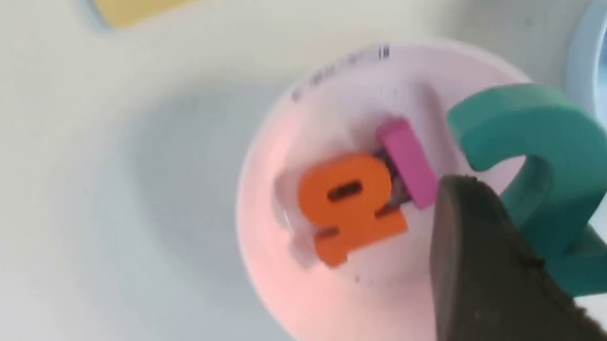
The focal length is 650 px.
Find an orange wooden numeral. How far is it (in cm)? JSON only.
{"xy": [344, 193], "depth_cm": 25.6}
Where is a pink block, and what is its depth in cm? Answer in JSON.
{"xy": [397, 137], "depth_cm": 25.0}
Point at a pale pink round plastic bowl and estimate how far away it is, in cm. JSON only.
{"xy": [375, 299], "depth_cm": 26.5}
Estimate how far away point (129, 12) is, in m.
0.26
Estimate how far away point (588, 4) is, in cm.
26.9
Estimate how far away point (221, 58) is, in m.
0.26
